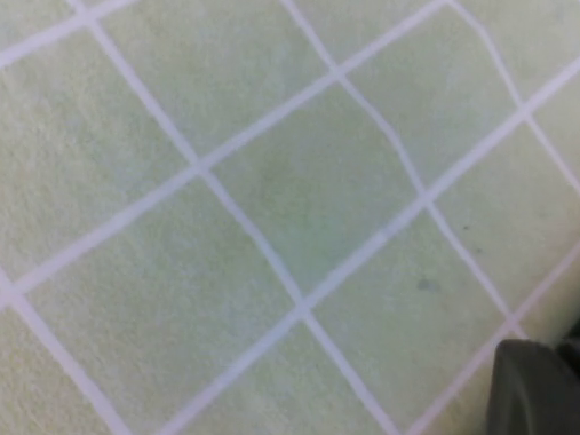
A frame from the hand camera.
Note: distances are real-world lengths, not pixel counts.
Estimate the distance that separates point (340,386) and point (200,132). My estimate is 6.3 cm.
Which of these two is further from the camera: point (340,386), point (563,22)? Point (563,22) is the farther one.
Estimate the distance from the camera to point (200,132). I'd say 15.0 cm.
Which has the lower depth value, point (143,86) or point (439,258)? That would be point (143,86).
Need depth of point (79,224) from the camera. 13.4 cm.
